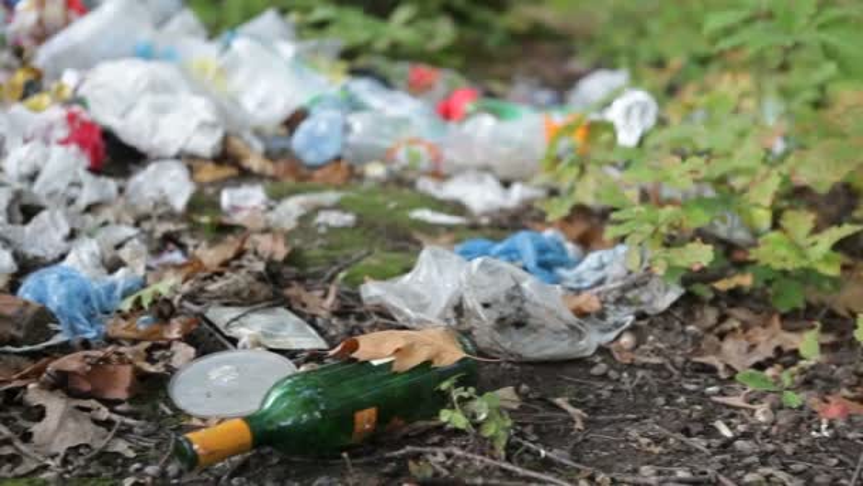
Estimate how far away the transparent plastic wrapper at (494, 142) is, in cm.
372.5
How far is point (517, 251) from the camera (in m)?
2.775
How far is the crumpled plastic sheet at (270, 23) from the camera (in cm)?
451.6
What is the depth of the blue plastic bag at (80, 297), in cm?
233.6
